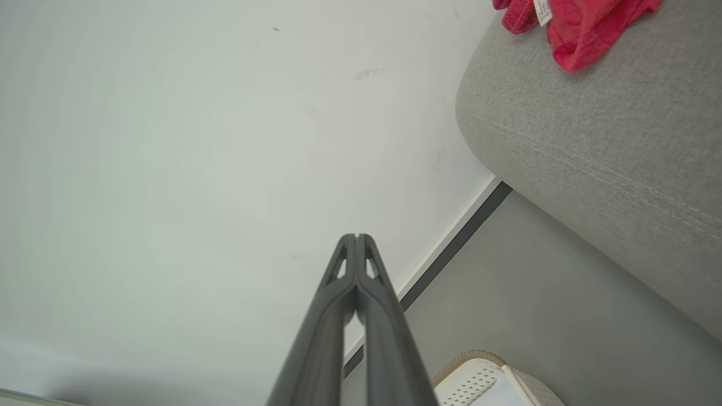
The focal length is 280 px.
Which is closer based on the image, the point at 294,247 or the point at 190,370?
the point at 294,247

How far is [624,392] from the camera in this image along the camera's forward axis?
35.0cm

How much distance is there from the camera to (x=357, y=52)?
1.546 ft

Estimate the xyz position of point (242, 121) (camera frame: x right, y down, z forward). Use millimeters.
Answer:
(-216, -193, 505)

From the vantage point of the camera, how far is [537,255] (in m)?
0.543

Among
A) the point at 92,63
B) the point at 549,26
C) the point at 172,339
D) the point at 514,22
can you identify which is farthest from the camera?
the point at 172,339

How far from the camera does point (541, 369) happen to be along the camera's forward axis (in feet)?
1.498

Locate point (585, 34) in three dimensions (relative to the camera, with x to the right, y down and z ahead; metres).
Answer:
(0.153, -0.129, 0.173)

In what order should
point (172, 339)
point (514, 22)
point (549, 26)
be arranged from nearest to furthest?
point (549, 26) → point (514, 22) → point (172, 339)

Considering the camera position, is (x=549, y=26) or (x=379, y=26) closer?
(x=549, y=26)

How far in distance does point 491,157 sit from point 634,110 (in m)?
0.187

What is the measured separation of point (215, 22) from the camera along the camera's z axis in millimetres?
426

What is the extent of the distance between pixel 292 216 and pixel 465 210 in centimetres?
41.0

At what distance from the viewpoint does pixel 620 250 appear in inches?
7.98

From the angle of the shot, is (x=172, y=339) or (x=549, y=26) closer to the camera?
(x=549, y=26)

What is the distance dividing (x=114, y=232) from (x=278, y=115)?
17.55 inches

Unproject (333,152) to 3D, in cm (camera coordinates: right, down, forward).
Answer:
(-5.2, -14.7, 55.3)

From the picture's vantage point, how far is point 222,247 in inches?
24.88

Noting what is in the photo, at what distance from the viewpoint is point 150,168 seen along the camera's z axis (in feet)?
1.723

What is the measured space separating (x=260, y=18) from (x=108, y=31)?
0.793 feet

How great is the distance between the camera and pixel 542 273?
0.519 metres

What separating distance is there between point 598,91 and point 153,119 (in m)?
0.624

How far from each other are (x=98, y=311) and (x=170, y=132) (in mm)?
541
